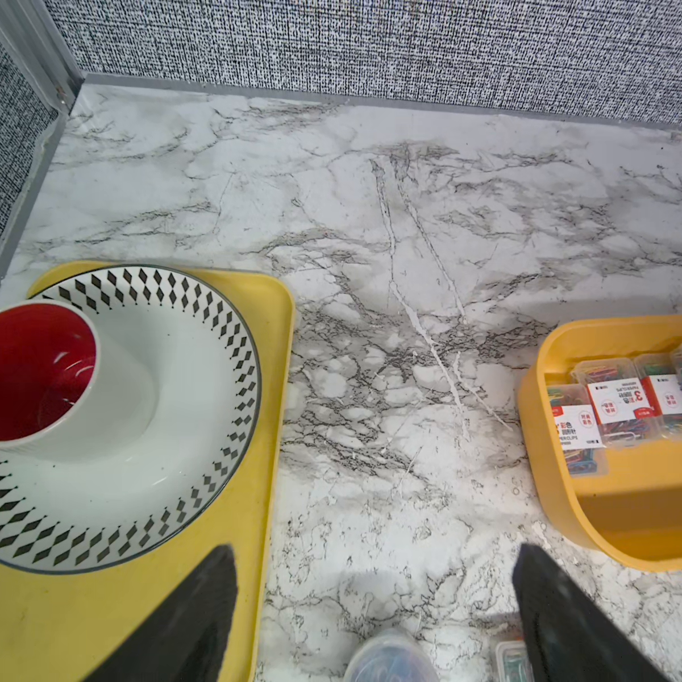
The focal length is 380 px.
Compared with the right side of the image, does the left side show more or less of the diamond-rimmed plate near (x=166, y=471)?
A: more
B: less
A
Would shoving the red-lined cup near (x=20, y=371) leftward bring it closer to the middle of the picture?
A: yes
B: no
B
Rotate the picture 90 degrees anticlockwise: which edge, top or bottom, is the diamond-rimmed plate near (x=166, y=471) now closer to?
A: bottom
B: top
A
